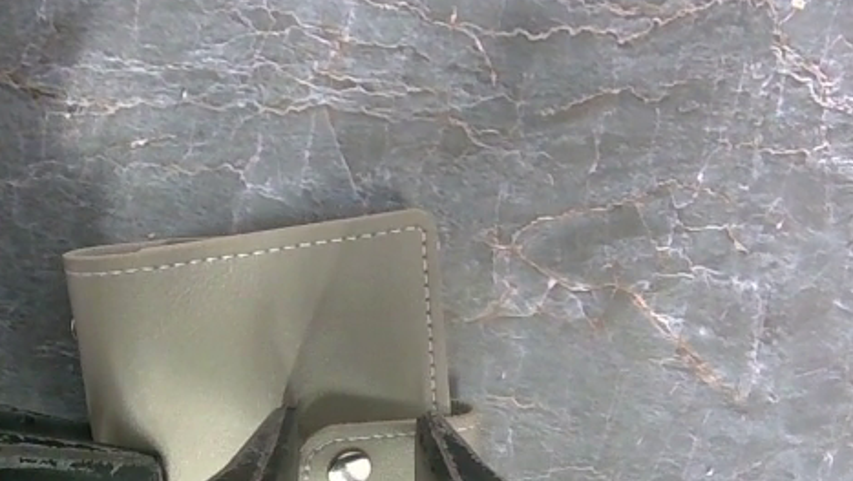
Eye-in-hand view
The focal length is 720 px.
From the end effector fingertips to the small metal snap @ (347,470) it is 1.5 cm.
